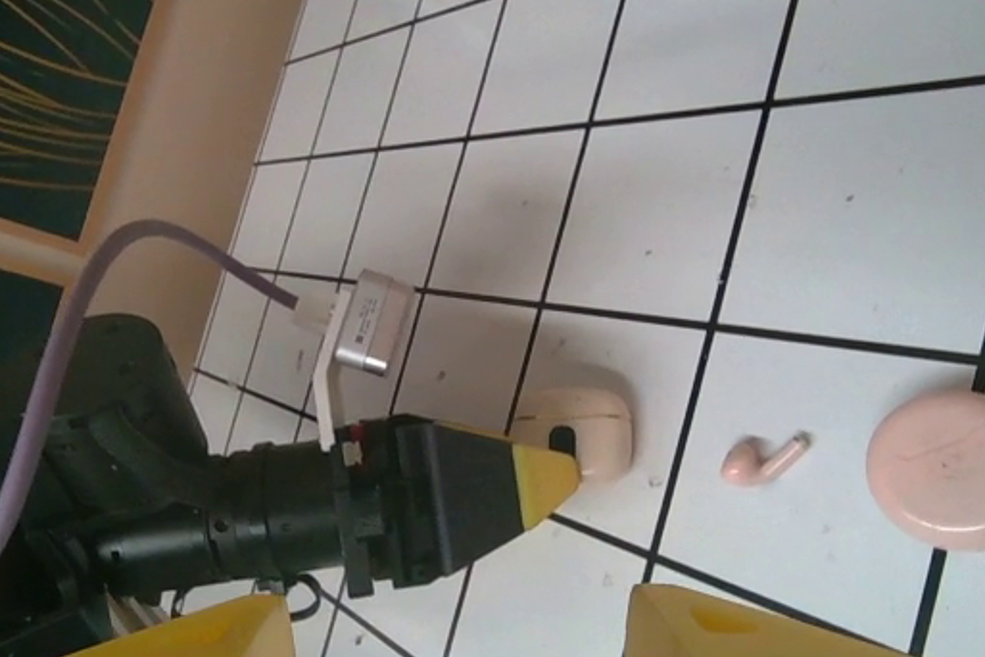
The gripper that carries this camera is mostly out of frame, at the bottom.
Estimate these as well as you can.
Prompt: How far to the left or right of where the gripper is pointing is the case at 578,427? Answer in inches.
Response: The TCP must translate sideways to align with the case at 578,427, by 2.3 in to the right.

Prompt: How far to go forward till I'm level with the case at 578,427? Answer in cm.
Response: Measured along the approach axis, the fingertips are short of the case at 578,427 by 21.5 cm.

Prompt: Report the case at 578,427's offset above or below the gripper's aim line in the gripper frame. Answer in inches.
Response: In the gripper's frame, the vertical correction needed to align with the case at 578,427 is 4.2 in down.

